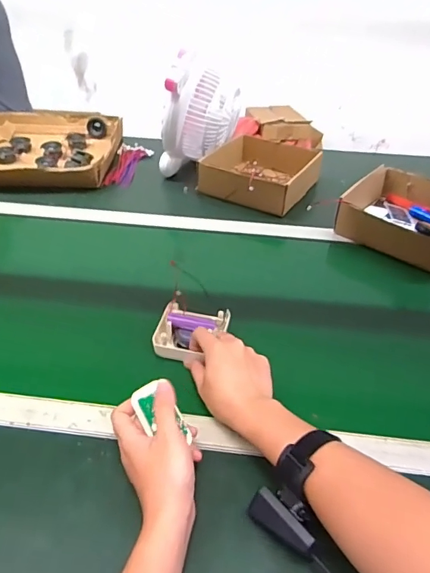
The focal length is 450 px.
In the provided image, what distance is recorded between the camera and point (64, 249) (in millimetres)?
1253

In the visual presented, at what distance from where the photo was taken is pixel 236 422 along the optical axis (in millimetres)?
477

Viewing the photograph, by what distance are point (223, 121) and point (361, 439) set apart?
2.275ft

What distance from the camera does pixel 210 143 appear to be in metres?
0.96

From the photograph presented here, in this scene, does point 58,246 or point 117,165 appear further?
point 58,246

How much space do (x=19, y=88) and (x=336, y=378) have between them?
1309 millimetres

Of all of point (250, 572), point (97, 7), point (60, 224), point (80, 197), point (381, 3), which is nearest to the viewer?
point (250, 572)

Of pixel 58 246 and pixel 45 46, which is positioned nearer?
pixel 58 246

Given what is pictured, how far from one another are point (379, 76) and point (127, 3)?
130.2 centimetres

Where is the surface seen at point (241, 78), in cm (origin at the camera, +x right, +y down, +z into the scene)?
(13.7, -106.5, 231.1)

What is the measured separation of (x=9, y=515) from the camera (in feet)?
1.45

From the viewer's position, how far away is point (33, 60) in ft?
7.42

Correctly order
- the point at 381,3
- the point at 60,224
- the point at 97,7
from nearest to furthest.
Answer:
the point at 60,224
the point at 381,3
the point at 97,7

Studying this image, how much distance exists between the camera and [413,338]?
68.5 cm

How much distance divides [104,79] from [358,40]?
50.03 inches

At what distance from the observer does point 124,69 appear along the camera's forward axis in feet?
7.65

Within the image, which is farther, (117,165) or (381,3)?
(381,3)

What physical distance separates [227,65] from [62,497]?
2.26 metres

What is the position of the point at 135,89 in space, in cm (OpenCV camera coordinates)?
(-41.5, -102.5, 234.3)

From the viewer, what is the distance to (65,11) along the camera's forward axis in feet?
7.37

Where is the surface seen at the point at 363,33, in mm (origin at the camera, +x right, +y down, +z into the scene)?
(706, -1205, 2147)

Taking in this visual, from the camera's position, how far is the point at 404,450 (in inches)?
19.83

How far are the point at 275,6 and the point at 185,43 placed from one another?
46.7cm
